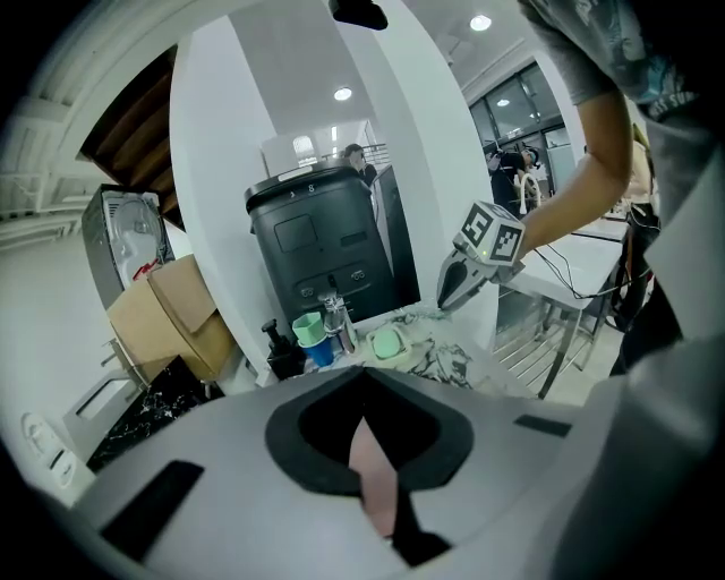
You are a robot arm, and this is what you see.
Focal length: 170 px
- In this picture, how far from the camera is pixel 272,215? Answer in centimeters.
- 62 centimeters
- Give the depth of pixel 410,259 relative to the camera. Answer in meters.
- 0.97 meters
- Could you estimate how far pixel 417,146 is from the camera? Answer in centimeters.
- 36 centimeters
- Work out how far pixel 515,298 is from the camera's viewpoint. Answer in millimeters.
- 825 millimeters
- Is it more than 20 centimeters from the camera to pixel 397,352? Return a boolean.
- true
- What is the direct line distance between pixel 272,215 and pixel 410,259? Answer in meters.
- 0.74 meters
